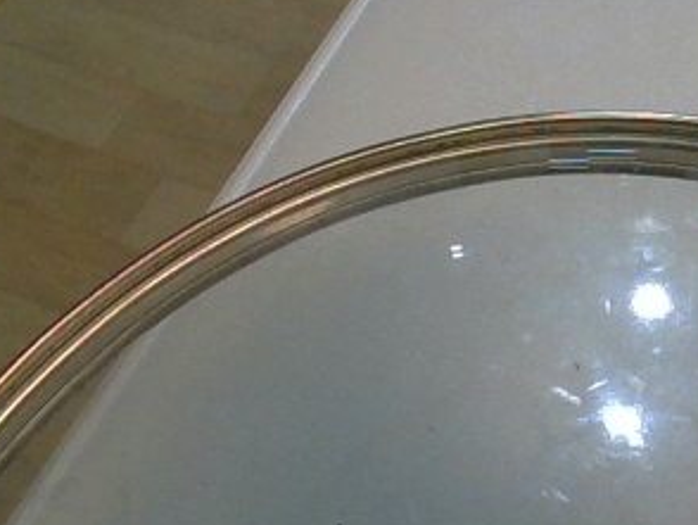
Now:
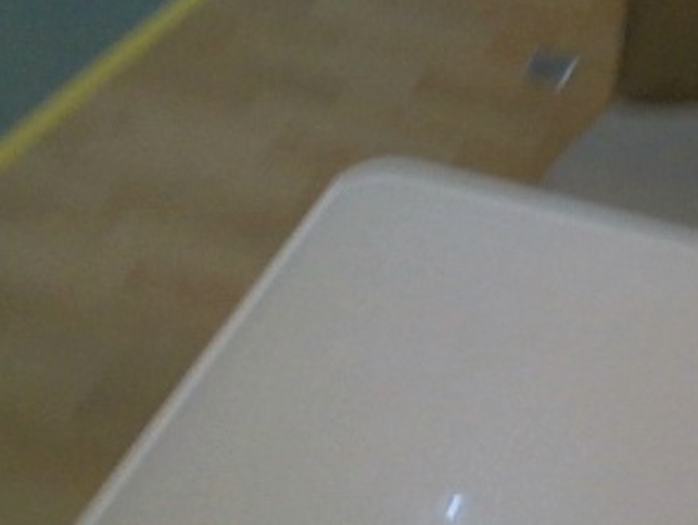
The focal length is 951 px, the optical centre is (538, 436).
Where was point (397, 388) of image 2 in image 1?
[596, 71]
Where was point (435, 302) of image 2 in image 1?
out of view
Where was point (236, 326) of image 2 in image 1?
out of view
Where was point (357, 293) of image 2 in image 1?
out of view
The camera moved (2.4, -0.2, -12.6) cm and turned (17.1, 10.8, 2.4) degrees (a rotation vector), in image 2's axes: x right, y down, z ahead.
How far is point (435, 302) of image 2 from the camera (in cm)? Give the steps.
Same point in image 1: out of view, so can't triangulate
Depth ~ 62.6 cm
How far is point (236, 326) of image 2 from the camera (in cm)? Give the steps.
Same point in image 1: out of view, so can't triangulate
Depth ~ 59.3 cm
